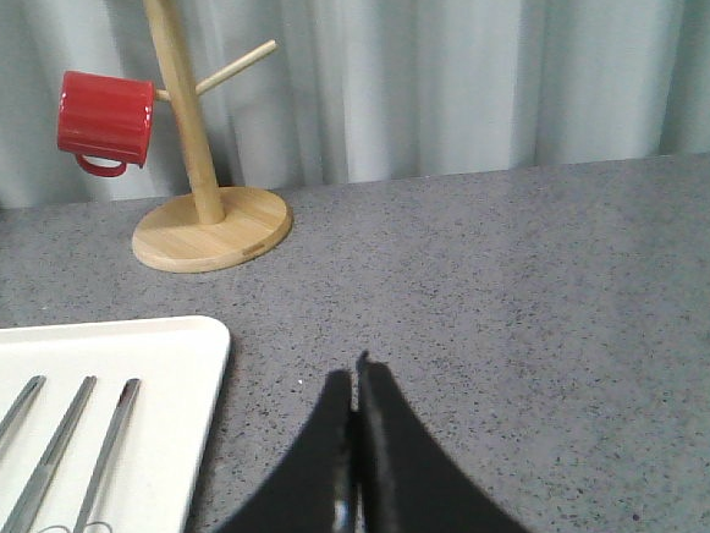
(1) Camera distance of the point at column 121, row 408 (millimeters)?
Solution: Somewhere near 388 millimeters.
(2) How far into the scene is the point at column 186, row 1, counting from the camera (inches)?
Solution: 22 inches.
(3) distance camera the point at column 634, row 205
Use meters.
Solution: About 0.56 meters from the camera.
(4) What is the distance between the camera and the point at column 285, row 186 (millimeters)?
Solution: About 652 millimeters from the camera.
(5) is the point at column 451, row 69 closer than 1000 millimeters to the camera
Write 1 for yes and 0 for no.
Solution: 1
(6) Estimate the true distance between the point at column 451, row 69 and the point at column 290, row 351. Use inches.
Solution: ~13 inches
